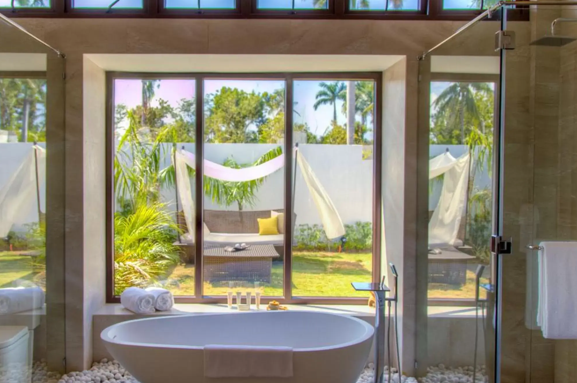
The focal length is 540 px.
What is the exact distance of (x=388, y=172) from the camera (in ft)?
14.3

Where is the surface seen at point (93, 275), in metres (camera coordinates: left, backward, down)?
(1.52, -4.10, 0.66)

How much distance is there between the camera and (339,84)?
4543 millimetres

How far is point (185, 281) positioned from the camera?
4.52 meters

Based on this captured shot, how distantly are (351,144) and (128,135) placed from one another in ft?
6.11

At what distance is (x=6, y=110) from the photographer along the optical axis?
9.80 feet

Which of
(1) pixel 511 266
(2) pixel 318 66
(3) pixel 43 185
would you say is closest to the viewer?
(1) pixel 511 266

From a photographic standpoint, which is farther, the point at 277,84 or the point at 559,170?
the point at 277,84

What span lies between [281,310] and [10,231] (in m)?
2.13

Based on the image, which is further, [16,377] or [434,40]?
[434,40]

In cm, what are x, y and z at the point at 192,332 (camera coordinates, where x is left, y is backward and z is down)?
(72, -395, 104)

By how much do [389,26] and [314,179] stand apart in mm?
1338

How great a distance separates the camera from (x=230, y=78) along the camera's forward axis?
4496mm

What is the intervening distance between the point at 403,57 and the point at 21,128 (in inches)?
105

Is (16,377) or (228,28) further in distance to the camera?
(228,28)

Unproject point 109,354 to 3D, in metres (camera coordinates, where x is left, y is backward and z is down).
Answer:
(1.38, -4.06, 1.26)

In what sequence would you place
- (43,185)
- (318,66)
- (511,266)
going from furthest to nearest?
(318,66)
(43,185)
(511,266)

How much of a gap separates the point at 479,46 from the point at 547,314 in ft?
4.79

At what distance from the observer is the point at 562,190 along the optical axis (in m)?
2.99

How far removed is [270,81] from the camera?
4506 mm

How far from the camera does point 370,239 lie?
461 cm

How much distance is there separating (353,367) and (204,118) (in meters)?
2.32

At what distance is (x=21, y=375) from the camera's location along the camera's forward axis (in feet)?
10.5
